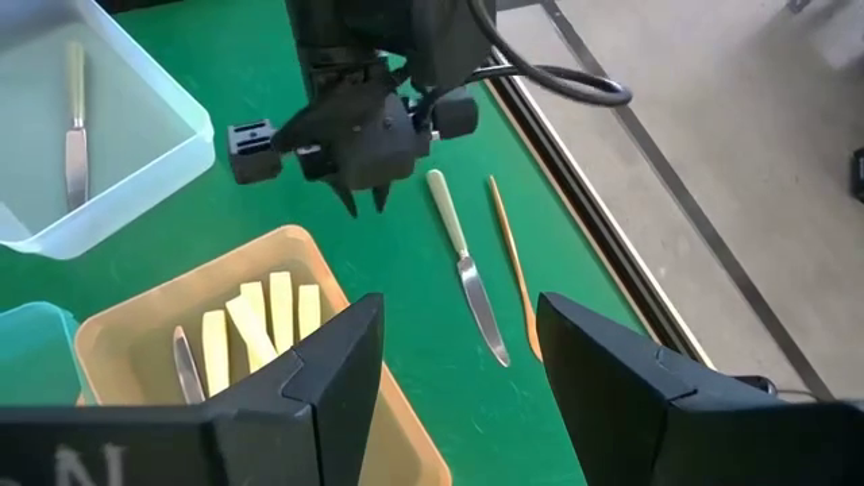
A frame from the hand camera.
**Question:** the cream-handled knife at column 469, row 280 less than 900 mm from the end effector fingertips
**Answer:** Yes.

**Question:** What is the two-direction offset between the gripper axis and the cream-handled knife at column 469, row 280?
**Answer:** Right: 26 mm / down: 141 mm.

